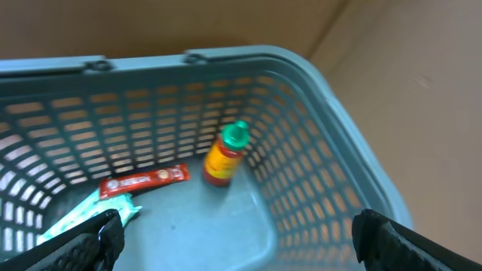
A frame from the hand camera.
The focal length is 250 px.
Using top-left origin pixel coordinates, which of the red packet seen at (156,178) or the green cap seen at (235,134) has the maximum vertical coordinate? the red packet
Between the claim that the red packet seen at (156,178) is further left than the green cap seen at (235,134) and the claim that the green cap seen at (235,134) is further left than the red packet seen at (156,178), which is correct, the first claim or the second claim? the first claim
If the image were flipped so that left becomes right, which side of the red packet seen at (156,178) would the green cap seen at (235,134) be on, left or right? left
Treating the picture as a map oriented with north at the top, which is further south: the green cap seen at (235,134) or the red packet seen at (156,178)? the red packet
